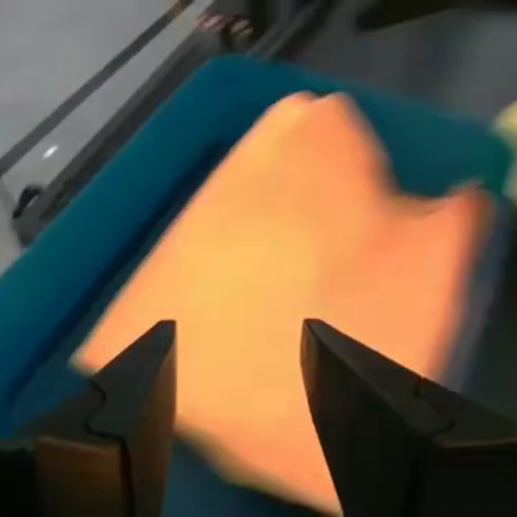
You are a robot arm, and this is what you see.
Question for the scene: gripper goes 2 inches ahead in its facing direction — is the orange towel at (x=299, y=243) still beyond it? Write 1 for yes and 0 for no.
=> 1
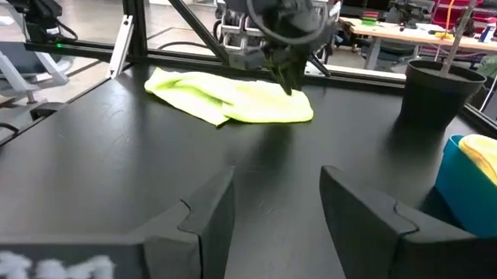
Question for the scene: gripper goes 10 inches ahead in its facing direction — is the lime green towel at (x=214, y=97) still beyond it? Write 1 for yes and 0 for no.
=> 1
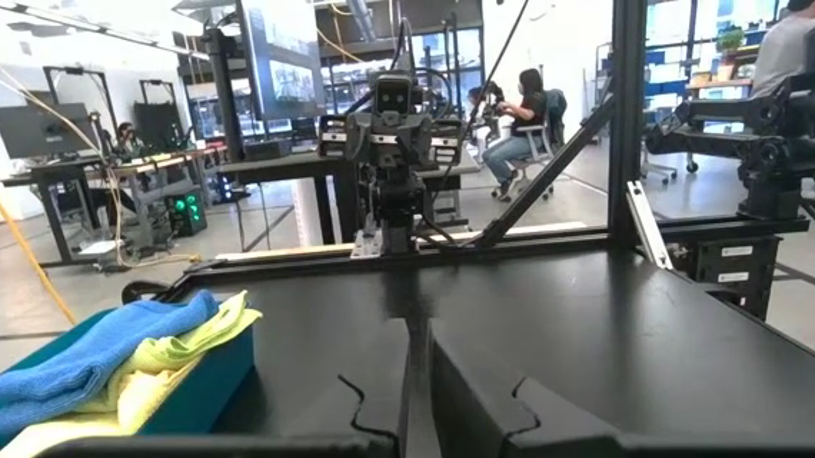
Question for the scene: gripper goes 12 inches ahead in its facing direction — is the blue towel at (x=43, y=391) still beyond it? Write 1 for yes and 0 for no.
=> 0
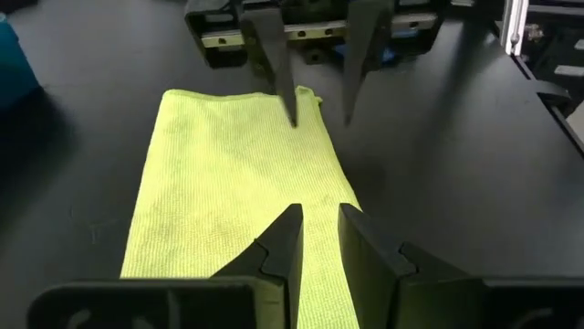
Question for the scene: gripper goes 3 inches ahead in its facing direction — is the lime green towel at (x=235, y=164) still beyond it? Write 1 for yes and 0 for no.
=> 1
